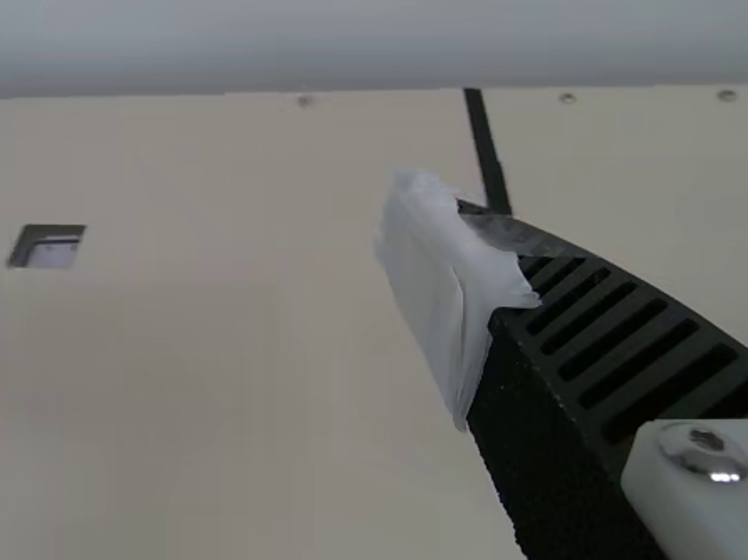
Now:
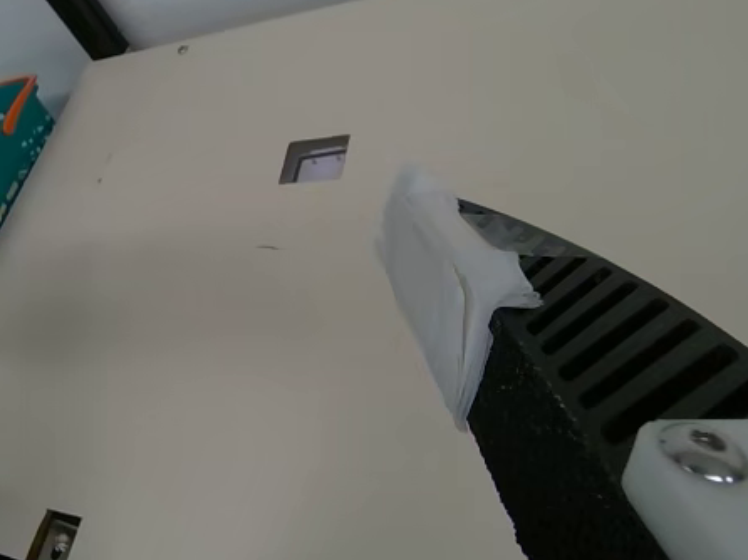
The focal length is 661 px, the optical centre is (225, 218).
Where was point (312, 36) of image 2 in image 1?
[66, 121]
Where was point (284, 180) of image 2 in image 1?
[13, 263]
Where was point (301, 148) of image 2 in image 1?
[36, 232]
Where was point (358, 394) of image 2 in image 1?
[57, 497]
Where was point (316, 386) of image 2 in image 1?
[13, 487]
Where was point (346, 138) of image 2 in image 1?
[82, 228]
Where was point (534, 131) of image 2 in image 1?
[254, 244]
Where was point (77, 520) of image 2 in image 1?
out of view
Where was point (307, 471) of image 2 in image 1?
out of view
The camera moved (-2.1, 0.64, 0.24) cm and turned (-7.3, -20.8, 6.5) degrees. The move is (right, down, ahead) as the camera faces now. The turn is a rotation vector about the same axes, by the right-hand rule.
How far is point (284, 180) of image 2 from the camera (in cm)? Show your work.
Same point in image 1: (13, 263)
Lens distortion: small
Corrected for the turn = (13, 263) rotated by (7.3, 20.8, -6.5) degrees = (261, 187)
Shift in x = 261 − 284 = -23 px
Pixels from centre = 261 − 225 = 36 px
Depth = (focal length × move right − pixels from centre × move ahead) ÷ shift = (661 × (-2.1) − 36 × 0.24) ÷ (-23) = (-1388.1 − 8.64) ÷ (-23) = -1396.74 ÷ (-23) = 60.7 cm
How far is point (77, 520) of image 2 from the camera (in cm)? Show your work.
Same point in image 1: out of view, so can't triangulate
Depth ≈ 50.0 cm
